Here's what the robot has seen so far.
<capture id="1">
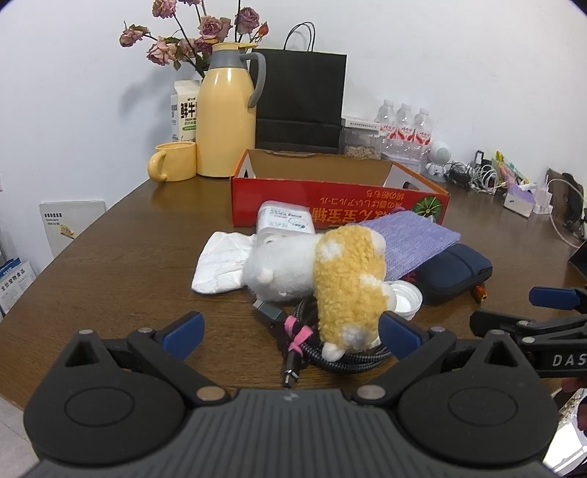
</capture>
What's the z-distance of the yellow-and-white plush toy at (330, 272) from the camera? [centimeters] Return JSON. {"result_cm": 18.9}
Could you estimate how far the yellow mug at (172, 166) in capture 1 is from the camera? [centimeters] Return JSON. {"result_cm": 53.7}
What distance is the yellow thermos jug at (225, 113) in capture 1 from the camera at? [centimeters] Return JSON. {"result_cm": 51.9}
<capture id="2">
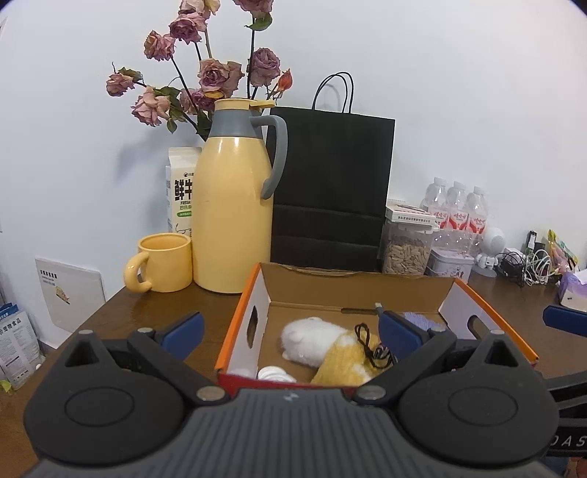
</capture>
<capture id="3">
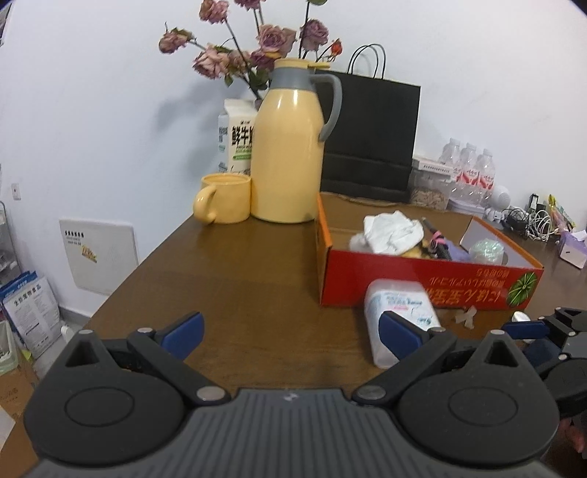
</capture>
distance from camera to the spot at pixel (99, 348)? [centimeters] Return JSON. {"result_cm": 7.0}
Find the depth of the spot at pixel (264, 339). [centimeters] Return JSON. {"result_cm": 24.2}
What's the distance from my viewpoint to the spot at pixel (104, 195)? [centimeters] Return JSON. {"result_cm": 78.5}
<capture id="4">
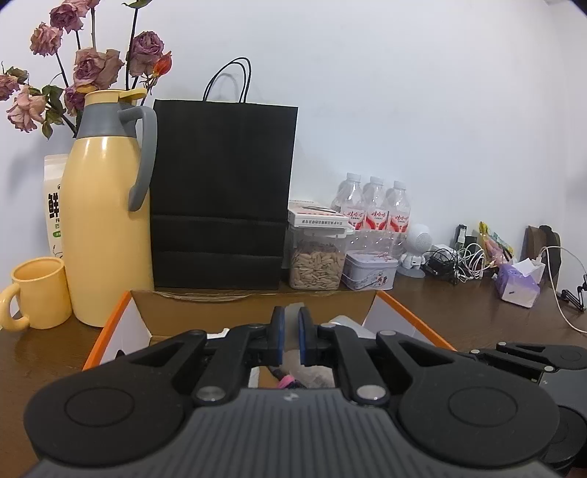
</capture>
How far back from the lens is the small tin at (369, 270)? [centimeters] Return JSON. {"result_cm": 52.2}
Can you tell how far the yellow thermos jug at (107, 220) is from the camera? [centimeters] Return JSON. {"result_cm": 27.4}
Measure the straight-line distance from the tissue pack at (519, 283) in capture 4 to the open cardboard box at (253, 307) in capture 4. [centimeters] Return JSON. {"result_cm": 61.9}
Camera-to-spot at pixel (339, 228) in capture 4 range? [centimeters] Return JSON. {"result_cm": 46.8}
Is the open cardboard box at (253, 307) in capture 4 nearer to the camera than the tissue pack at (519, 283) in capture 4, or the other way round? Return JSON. {"result": "open cardboard box"}
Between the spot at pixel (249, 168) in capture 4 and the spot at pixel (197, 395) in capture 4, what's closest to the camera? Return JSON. {"result": "spot at pixel (197, 395) in capture 4"}
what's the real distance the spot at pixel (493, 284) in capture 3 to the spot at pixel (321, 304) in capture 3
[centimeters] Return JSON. {"result_cm": 21.9}
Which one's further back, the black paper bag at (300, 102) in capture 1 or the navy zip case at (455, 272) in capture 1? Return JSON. {"result": "black paper bag"}
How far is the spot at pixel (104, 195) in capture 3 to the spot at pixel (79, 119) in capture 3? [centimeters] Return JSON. {"result_cm": 30.4}
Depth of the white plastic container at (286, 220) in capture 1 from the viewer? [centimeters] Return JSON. {"result_cm": 29.3}
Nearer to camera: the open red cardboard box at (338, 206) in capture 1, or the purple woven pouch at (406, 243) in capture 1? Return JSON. {"result": "purple woven pouch"}
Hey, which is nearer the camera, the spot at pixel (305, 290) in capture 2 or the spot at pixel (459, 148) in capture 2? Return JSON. {"result": "spot at pixel (305, 290) in capture 2"}
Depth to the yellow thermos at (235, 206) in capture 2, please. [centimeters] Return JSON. {"result_cm": 40.1}
